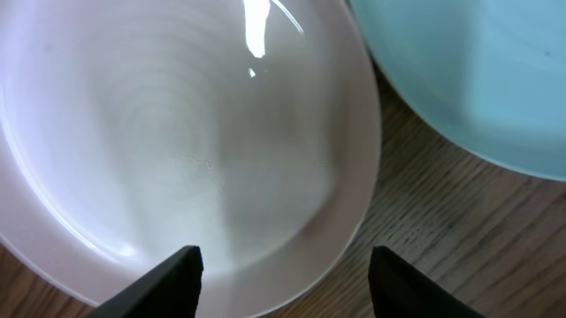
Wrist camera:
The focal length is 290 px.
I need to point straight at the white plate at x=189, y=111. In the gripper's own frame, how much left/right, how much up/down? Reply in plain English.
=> To center the white plate at x=189, y=111 on the tool axis, the gripper moves 4.1 cm to the left and 3.7 cm up.
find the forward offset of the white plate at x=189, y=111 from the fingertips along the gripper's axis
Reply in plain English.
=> The axial distance from the jaws to the white plate at x=189, y=111 is 5.3 cm.
